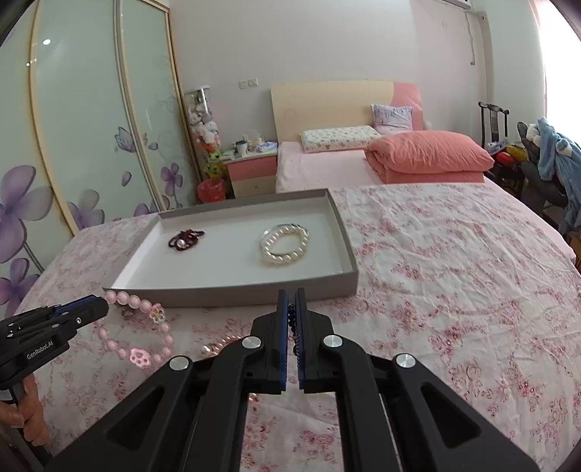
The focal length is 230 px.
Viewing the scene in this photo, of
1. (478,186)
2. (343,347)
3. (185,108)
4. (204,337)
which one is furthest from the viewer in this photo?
(185,108)

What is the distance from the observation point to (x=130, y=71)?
1.059m

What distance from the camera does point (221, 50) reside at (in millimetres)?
1635

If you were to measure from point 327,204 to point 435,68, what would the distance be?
2.609 metres

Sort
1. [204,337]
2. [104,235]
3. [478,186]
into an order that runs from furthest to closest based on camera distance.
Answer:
[104,235]
[478,186]
[204,337]

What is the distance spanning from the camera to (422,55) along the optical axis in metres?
1.587

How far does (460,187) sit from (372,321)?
0.416 meters

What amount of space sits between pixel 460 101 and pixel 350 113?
1454 millimetres

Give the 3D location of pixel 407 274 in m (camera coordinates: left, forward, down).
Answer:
(-0.136, 0.247, 0.045)

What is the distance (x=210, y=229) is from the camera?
38.5 centimetres

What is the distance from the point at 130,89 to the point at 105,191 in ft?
2.451

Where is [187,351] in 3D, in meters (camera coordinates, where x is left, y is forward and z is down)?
(0.104, 0.199, 0.116)

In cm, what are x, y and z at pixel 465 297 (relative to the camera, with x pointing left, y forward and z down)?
(-19.4, 20.0, 6.8)

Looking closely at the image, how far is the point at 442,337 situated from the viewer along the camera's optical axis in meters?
0.170

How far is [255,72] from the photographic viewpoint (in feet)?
5.873

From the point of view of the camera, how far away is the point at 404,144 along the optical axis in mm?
1051

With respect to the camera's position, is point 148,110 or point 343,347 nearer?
point 343,347

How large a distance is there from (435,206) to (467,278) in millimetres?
184

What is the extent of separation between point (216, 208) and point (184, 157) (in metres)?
1.940

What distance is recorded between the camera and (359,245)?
303mm

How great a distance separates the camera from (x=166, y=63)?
1505 mm

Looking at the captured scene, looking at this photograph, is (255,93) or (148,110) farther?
(255,93)
